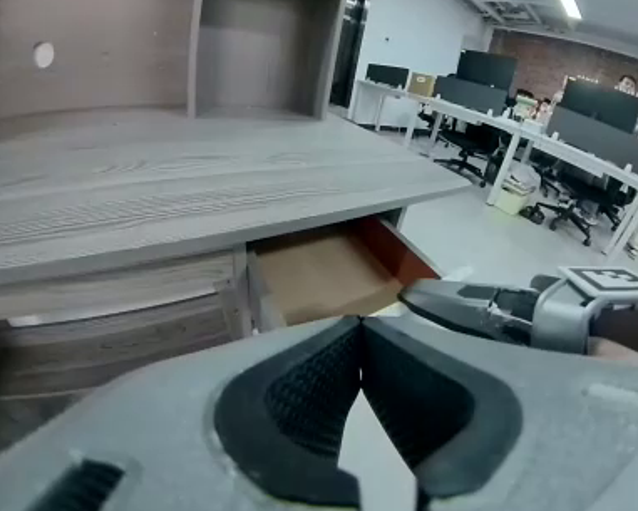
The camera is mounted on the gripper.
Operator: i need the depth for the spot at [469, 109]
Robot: 6.0ft
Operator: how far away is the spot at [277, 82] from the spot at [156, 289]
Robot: 1.7ft
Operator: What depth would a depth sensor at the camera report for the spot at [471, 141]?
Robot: 7.1ft
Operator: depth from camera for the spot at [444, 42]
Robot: 10.0ft
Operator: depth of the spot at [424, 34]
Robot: 9.3ft
